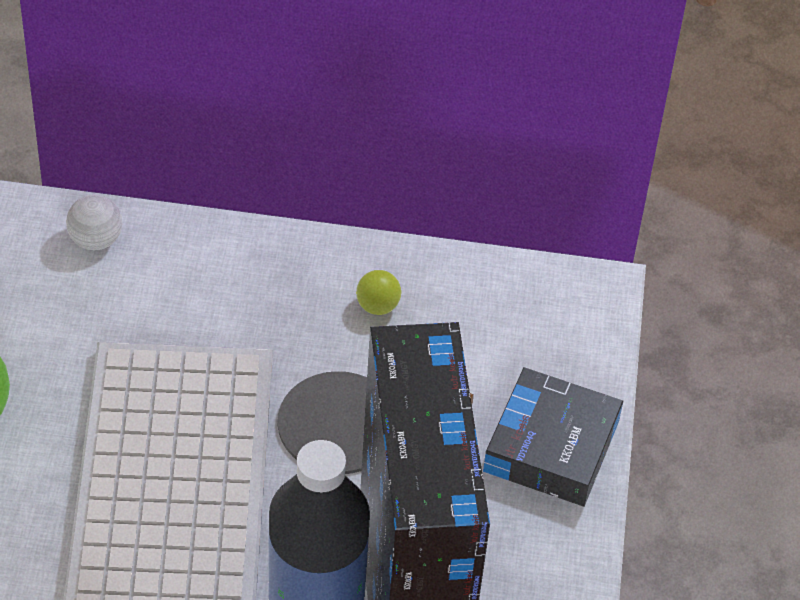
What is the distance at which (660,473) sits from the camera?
7.964 ft

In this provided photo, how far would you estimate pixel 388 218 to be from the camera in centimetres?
206.1

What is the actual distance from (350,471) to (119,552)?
0.18 metres

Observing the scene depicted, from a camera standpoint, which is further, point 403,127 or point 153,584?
point 403,127

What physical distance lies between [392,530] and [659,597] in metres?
1.08

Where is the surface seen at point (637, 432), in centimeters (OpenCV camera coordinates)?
(26.7, 14.9, 246.1)

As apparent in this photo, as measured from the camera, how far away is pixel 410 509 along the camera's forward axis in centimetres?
129.5

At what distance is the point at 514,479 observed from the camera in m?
1.57

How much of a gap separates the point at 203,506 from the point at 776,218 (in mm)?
1307

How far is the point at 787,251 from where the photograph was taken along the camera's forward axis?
2.64 m

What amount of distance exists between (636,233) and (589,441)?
496 millimetres

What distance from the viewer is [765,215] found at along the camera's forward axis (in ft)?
8.77

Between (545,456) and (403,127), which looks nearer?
(545,456)

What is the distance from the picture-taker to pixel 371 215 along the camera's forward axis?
206.1 centimetres

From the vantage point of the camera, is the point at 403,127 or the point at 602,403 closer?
the point at 602,403

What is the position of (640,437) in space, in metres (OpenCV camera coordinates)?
(0.270, 0.154, 2.457)

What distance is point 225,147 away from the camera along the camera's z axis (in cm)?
201.4

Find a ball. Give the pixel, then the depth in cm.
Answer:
(94, 222), 166.4 cm
